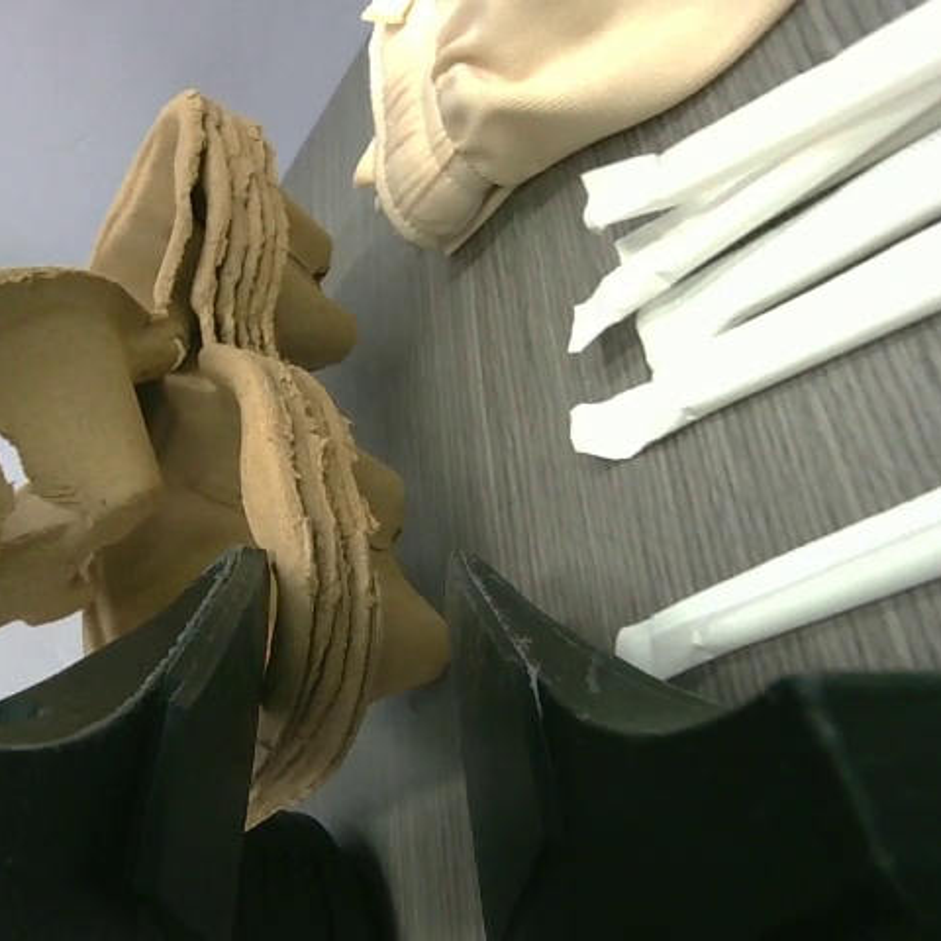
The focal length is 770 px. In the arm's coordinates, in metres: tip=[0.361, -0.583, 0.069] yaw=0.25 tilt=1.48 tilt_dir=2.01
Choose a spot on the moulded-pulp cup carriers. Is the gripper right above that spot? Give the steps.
Moulded-pulp cup carriers: at (265, 471)
Going straight down, the gripper lands at: (368, 571)
Error right in the image ~ 0.005 m (measured in the arm's xy plane; from this camera angle, the point appears left of the landing spot)
Error up in the image ~ 0.014 m
Image right, in the arm's axes = (cos(yaw), sin(yaw)) = (cos(0.25), sin(0.25)) = (0.969, 0.247)
Image up, in the arm's axes = (-sin(yaw), cos(yaw)) = (-0.247, 0.969)
Move = error right * image right + error up * image up = 0.005 * (0.969, 0.247) + 0.014 * (-0.247, 0.969) = (0.001, 0.015) m
New position = tip + move = (0.361, -0.583) + (0.001, 0.015) = (0.362, -0.568) m
Length of the move = sqrt(0.001**2 + 0.015**2) = 0.015 m
Lined up (within 0.02 m)? 0.015 < 0.02, so yes
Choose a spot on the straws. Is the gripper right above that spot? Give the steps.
Straws: at (802, 330)
Going straight down, the gripper lands at: (368, 571)
Error right in the image ~ 0.071 m
Error up in the image ~ 0.025 m
Image right, in the arm's axes = (cos(yaw), sin(yaw)) = (cos(0.25), sin(0.25)) = (0.969, 0.247)
Image up, in the arm's axes = (-sin(yaw), cos(yaw)) = (-0.247, 0.969)
Move = error right * image right + error up * image up = 0.071 * (0.969, 0.247) + 0.025 * (-0.247, 0.969) = (0.063, 0.042) m
New position = tip + move = (0.361, -0.583) + (0.063, 0.042) = (0.424, -0.541) m
Length of the move = sqrt(0.063**2 + 0.042**2) = 0.076 m
Lined up (within 0.02 m)? 0.076 >= 0.02, so no
